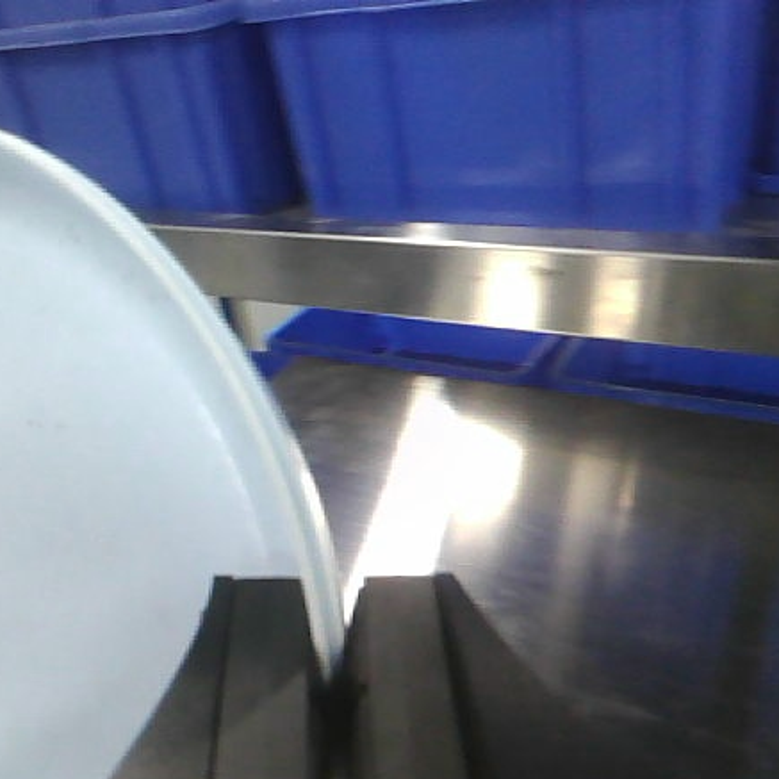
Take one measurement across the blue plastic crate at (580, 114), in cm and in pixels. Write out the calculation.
Actual size ≈ 32.9 cm
Opposite edges: (289, 114), (754, 114)
Apparent size = 754 - 289 = 465 px
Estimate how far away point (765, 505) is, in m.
0.470
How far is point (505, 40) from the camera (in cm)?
58.0
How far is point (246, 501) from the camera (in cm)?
15.1
